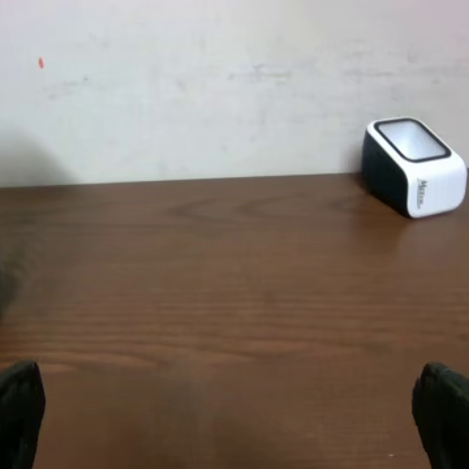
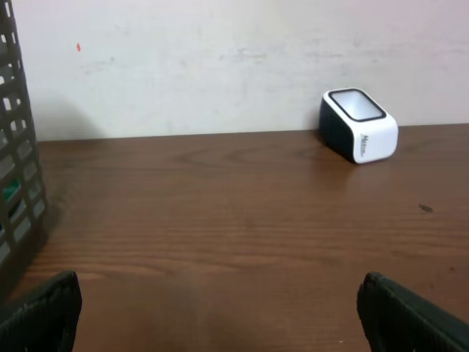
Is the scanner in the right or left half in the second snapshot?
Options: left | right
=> right
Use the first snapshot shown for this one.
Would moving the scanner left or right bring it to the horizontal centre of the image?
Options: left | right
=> left
